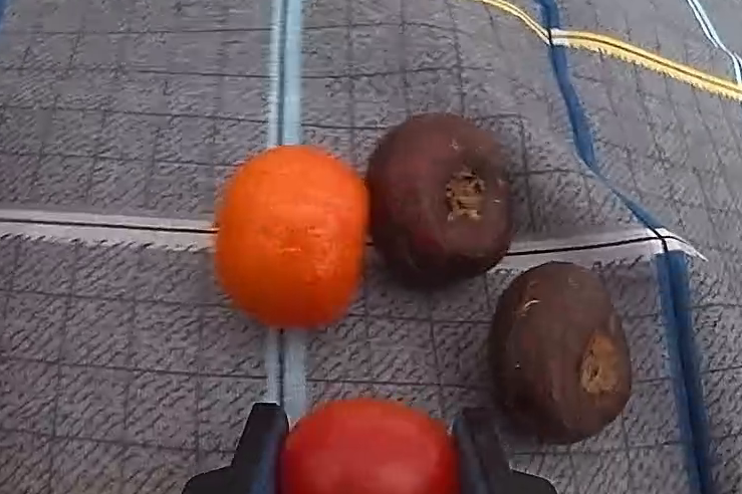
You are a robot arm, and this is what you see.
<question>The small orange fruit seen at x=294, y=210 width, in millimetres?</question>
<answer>29 millimetres</answer>
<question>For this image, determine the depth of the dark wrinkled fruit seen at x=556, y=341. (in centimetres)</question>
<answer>12.2 centimetres</answer>
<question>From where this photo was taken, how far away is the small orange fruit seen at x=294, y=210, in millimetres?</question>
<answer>116 millimetres</answer>
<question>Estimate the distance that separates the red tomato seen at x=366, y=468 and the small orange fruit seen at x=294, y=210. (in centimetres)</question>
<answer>4.9 centimetres</answer>
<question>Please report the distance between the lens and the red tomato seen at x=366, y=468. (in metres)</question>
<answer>0.099 metres</answer>
